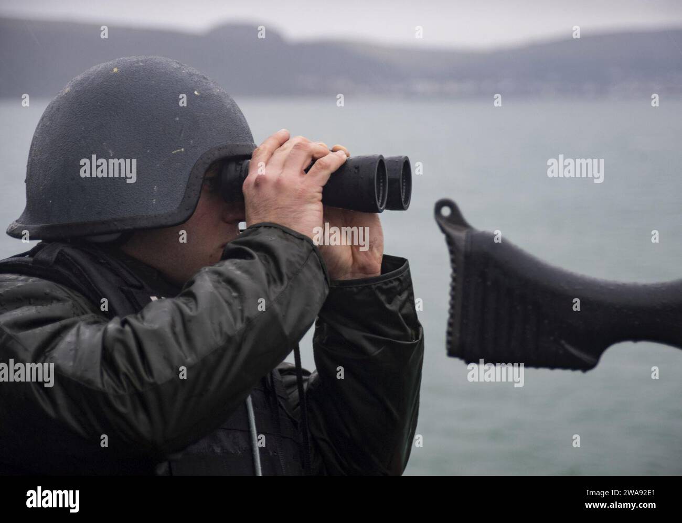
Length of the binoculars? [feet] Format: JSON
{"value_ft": 0.6}

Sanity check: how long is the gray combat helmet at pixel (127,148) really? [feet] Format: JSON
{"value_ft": 0.9}

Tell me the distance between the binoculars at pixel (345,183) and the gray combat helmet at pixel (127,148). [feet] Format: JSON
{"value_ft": 0.8}

